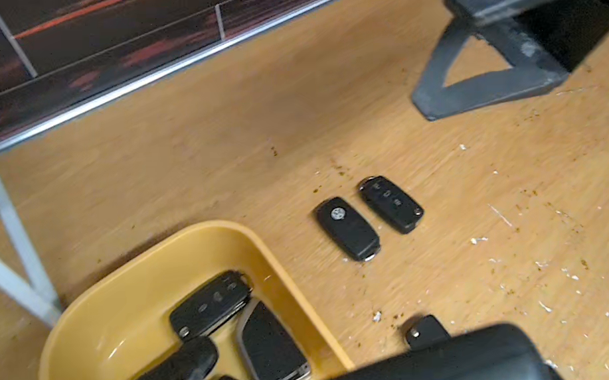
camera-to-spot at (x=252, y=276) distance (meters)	0.400
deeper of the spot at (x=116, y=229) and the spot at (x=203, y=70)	spot at (x=203, y=70)
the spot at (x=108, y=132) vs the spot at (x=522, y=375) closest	spot at (x=522, y=375)
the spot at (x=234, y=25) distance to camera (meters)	0.636
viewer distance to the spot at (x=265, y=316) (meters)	0.385
